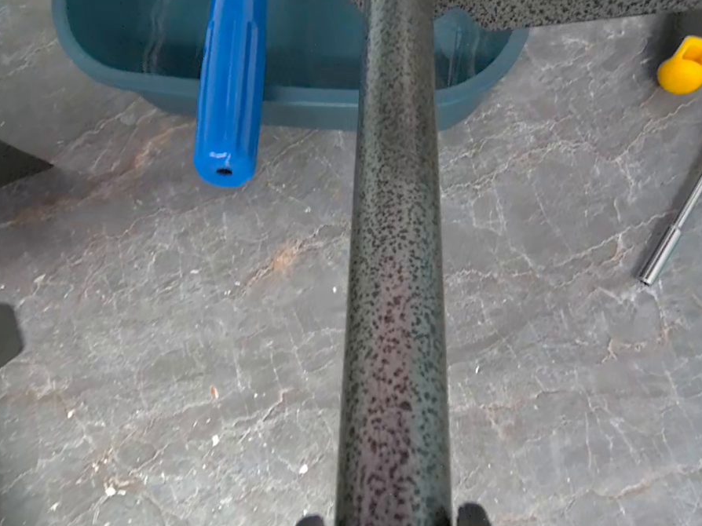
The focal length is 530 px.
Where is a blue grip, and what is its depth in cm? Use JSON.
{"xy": [232, 86], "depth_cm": 22.6}
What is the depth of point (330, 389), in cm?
30.6
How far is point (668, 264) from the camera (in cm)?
30.7
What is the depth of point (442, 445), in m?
0.092
